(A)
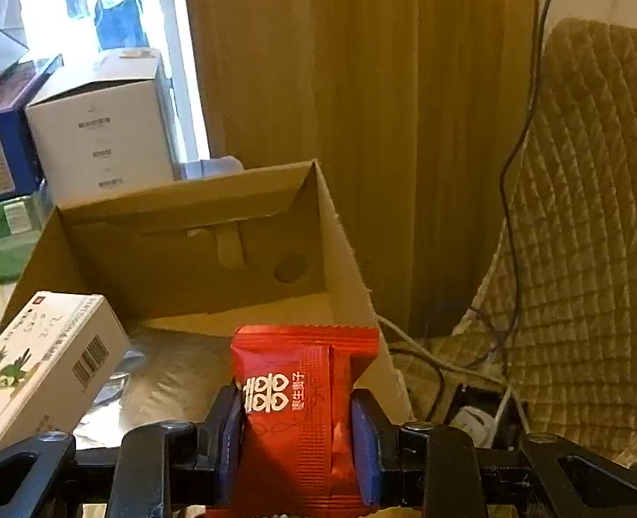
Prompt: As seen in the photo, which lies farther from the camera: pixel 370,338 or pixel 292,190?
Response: pixel 292,190

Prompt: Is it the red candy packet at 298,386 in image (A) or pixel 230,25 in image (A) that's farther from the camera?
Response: pixel 230,25 in image (A)

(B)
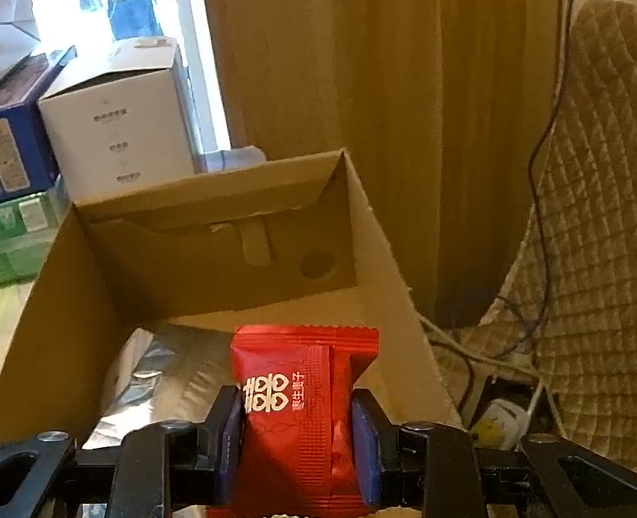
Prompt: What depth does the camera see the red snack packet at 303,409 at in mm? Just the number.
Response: 132

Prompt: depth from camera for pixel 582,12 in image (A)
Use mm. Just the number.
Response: 643

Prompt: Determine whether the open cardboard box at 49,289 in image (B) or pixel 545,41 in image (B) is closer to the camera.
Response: open cardboard box at 49,289 in image (B)

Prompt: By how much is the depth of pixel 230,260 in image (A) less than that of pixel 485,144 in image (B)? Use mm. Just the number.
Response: 365

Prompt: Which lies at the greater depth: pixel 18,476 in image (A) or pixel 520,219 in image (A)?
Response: pixel 520,219 in image (A)

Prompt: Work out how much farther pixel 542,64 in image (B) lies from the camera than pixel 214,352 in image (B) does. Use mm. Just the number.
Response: 390

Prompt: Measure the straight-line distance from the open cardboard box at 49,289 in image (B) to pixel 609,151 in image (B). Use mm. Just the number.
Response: 620

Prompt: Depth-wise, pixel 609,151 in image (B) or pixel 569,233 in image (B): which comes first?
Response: pixel 609,151 in image (B)

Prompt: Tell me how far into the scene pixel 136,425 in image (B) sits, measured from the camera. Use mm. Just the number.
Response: 296

